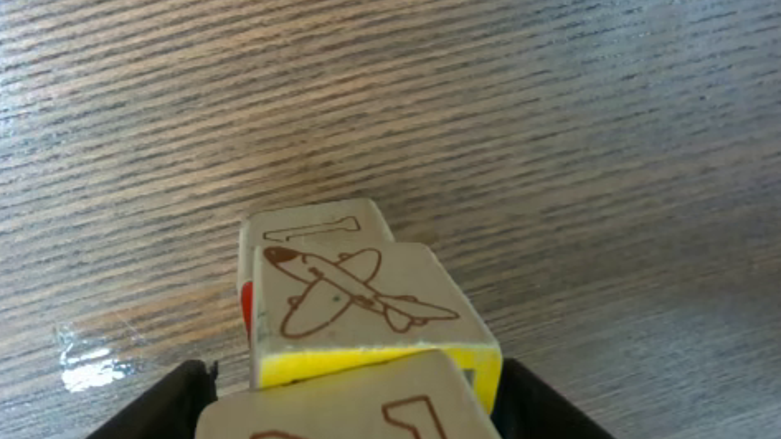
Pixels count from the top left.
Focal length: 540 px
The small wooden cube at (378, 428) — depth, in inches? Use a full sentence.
The small wooden cube at (378, 428) has a depth from the camera of 2.6 inches.

